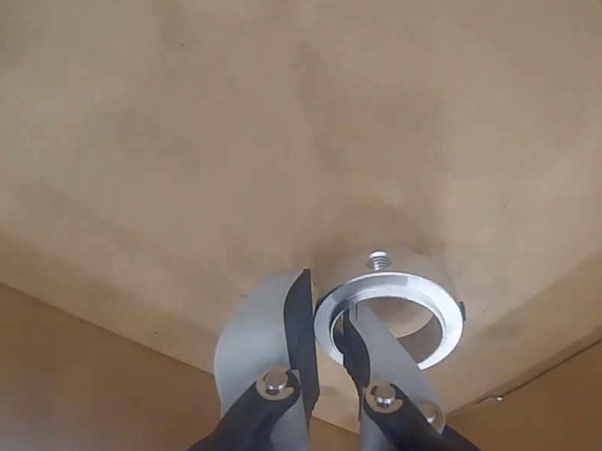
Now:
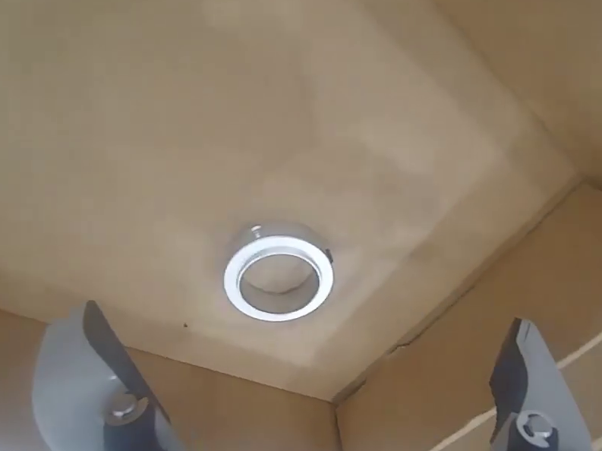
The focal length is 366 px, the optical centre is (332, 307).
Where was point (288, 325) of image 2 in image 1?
hidden
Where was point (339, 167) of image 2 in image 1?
[487, 171]
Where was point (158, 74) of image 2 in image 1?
[286, 15]
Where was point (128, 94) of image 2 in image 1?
[241, 39]
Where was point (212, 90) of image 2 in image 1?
[352, 47]
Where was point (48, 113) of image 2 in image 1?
[130, 53]
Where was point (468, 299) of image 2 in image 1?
[595, 355]
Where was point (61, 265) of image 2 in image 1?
[115, 253]
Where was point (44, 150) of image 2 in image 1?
[117, 103]
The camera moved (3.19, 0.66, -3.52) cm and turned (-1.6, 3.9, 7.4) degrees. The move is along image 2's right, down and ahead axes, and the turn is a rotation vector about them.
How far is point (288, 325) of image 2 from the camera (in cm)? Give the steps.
Match in image 1: hidden, so can't triangulate
Depth by eye ~ 20.3 cm
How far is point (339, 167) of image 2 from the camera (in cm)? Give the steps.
Match in image 1: (487, 171)
Lens distortion: small
Without the rotation = (487, 171) rotated by (1.6, -3.9, -7.4) degrees = (441, 146)
Shift in x = 441 - 339 = 102 px
Pixels from centre = 441 - 332 = 109 px
Depth = (focal length * move right - pixels from centre * move ahead) / shift = (366 * 3.19 - 109 * (-3.52)) / 102 = (1167.54 - (-383.68)) / 102 = 1551.22 / 102 = 15.2 cm
